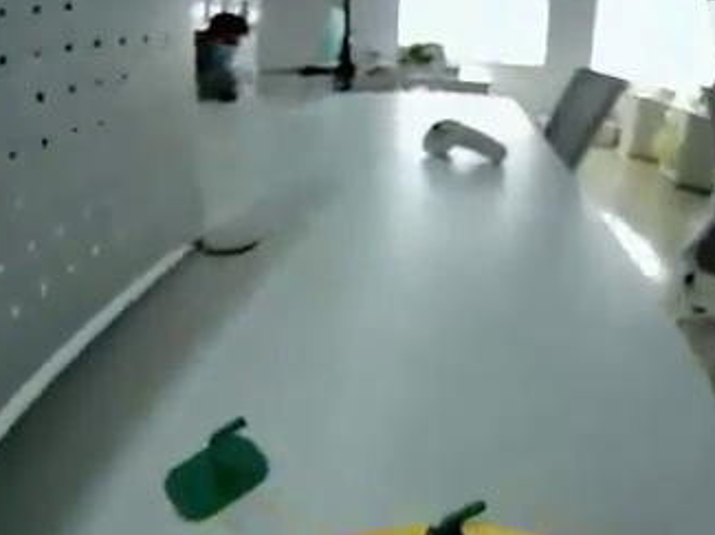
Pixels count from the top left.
Q1. How much distance separates the camera from pixel column 687, row 128 in inches? Return JSON.
A1. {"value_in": 125.9}

Q2. How much farther off is pixel column 478, row 379 than pixel column 661, row 522 in inches? Return JSON.
A2. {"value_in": 3.6}

Q3. pixel column 60, row 188 further than 20 in from cam
Return JSON.
A3. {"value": false}

Q4. Give me the range from the camera to pixel column 579, row 483. [inches] Return JSON.
A4. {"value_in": 6.3}

Q5. How much distance lies between pixel column 661, row 522 and pixel column 478, row 379, point to point in inches? Return JSON.
A5. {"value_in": 4.5}

